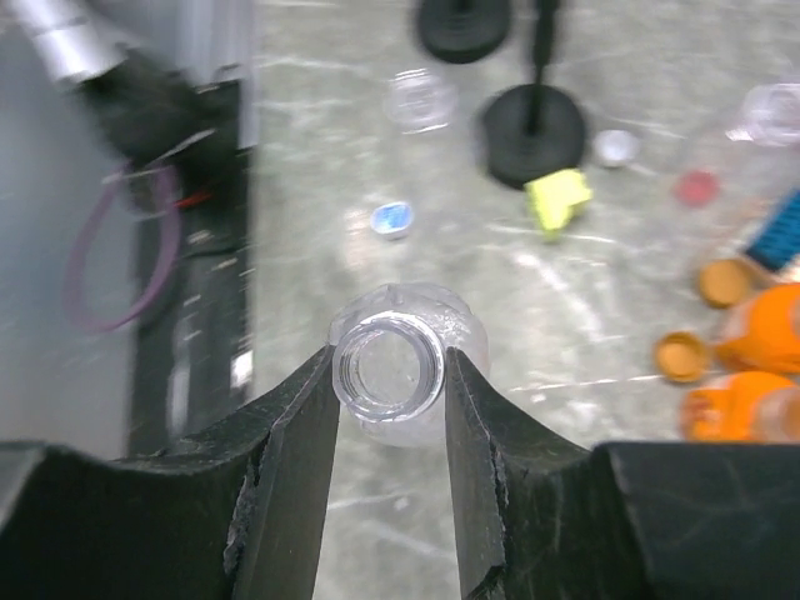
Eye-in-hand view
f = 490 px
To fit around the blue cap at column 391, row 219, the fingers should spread 4 cm.
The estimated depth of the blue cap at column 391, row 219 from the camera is 46 cm.
